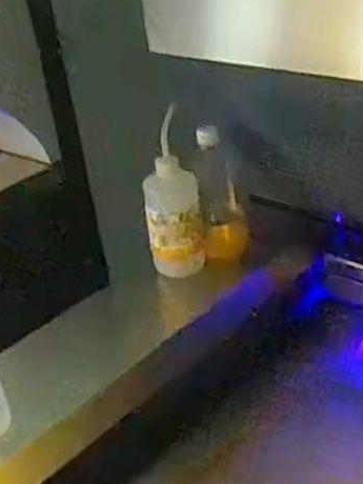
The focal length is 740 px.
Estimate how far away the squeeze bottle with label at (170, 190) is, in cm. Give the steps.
Edges: (169, 103), (192, 275)
Physical size ≈ 24.0 cm
Apparent size = √((192 − 169)² + (275 − 103)²) = 174 px
Distance = focal length × physical size / apparent size = 740 × 24.0 / 174 = 102.1 cm
